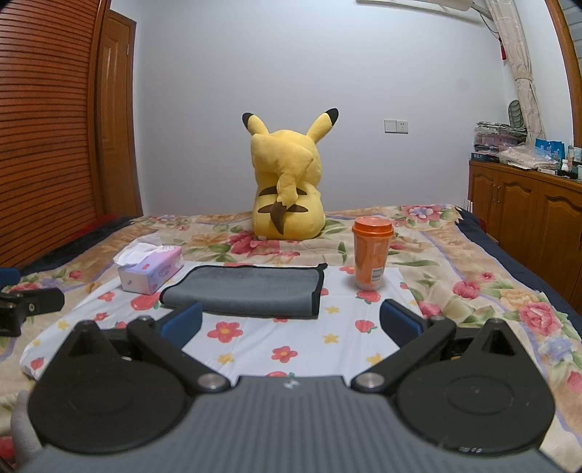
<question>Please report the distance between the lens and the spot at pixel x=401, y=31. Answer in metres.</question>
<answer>1.418</answer>
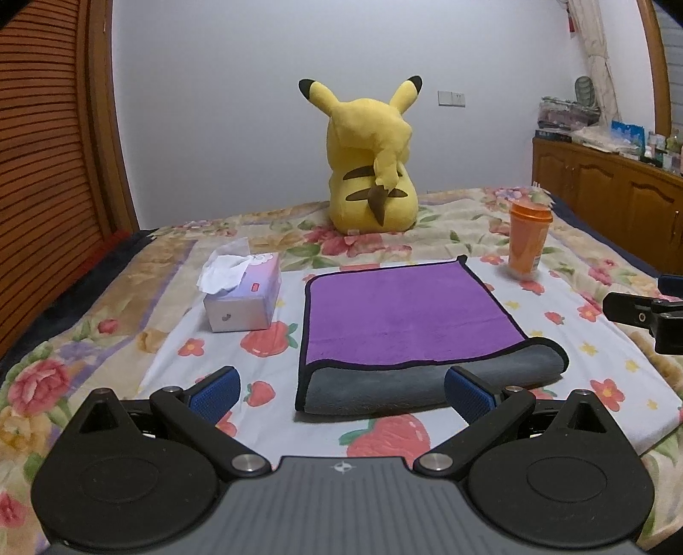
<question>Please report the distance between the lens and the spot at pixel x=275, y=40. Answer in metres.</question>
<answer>1.298</answer>
